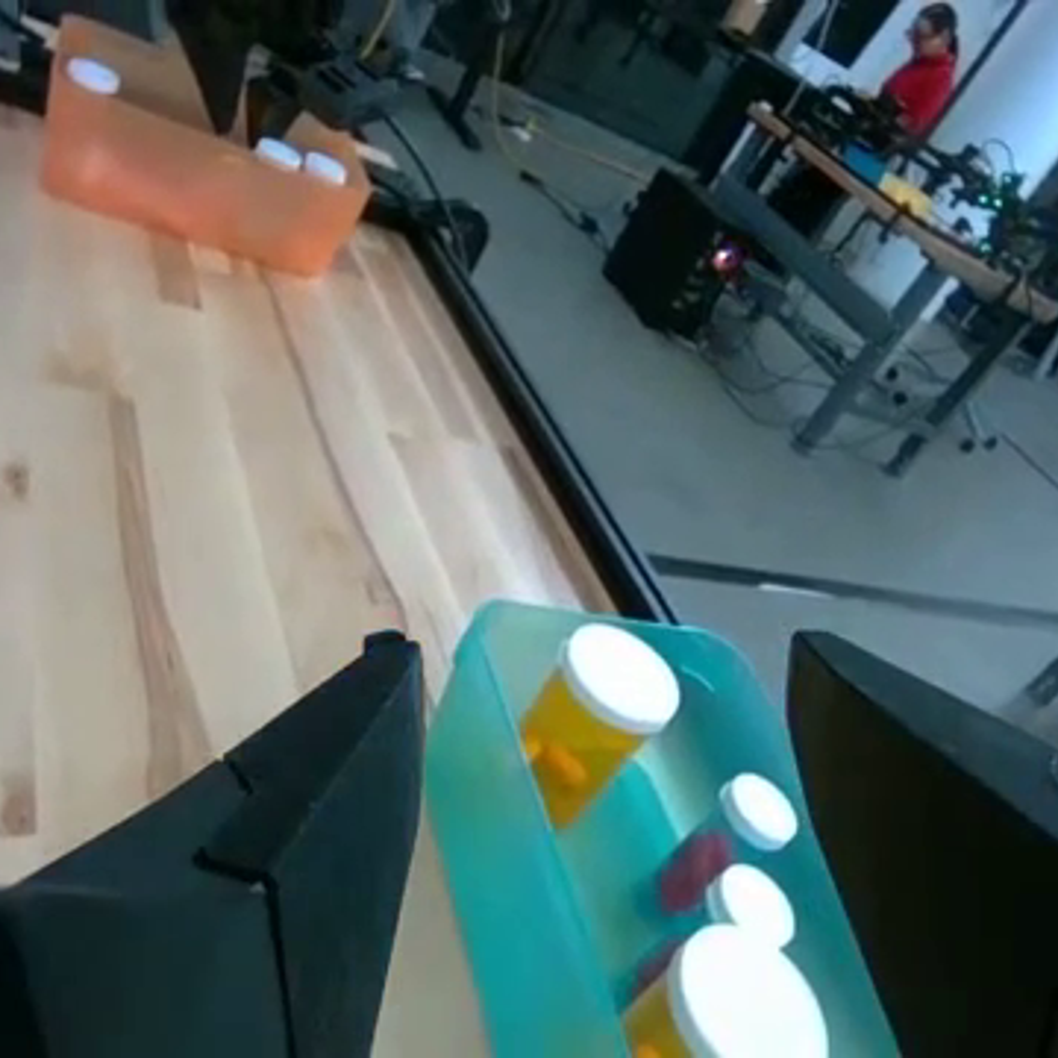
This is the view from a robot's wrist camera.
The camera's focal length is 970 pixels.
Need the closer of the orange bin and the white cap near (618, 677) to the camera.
white cap
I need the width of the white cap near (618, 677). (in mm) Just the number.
45
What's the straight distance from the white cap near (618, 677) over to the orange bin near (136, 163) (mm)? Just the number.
406
